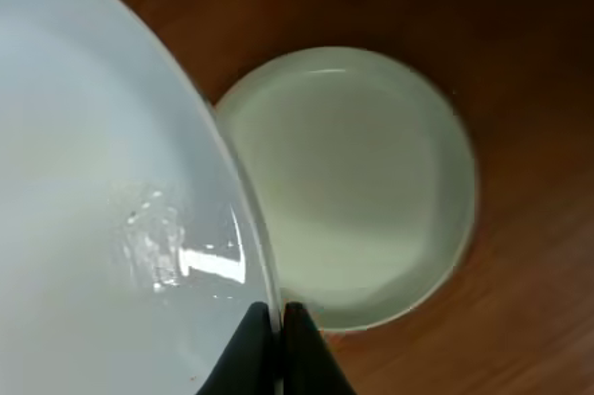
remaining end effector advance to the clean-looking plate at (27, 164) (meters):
0.051
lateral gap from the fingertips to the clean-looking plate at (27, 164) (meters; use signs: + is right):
-0.079
